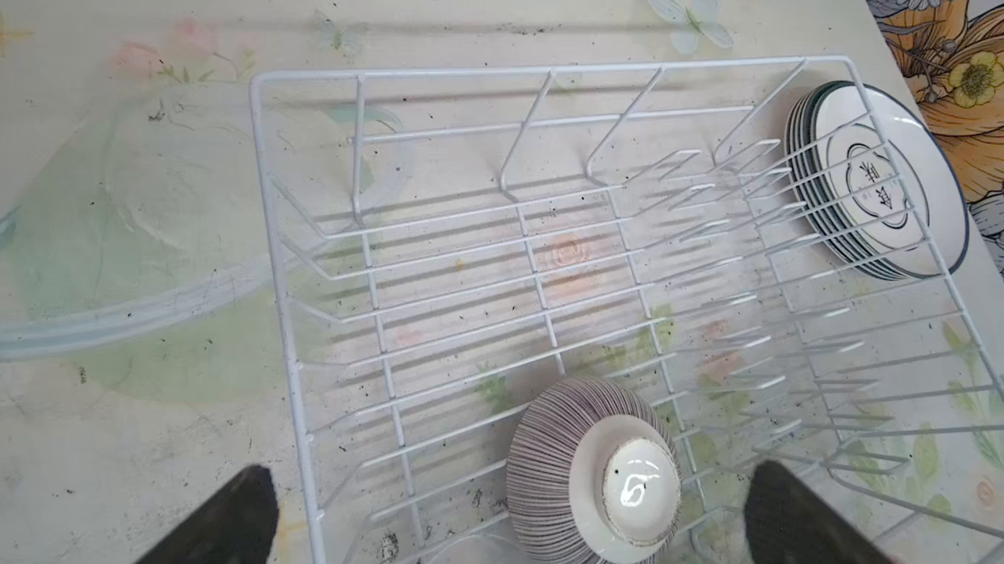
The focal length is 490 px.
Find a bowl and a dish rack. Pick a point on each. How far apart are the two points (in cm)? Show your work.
Bowl: at (592, 454), depth ~ 26.5 cm
Dish rack: at (592, 235), depth ~ 39.7 cm
Offset in the image plane ~ 10.9 cm
Depth offset = 39.7 - 26.5 = 13.2 cm
Distance = sqrt(offset in the image plane**2 + depth offset**2) = sqrt(10.9**2 + 13.2**2) = 17.1 cm
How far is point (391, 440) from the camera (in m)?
0.301
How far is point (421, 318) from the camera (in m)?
0.329
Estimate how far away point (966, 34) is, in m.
0.631
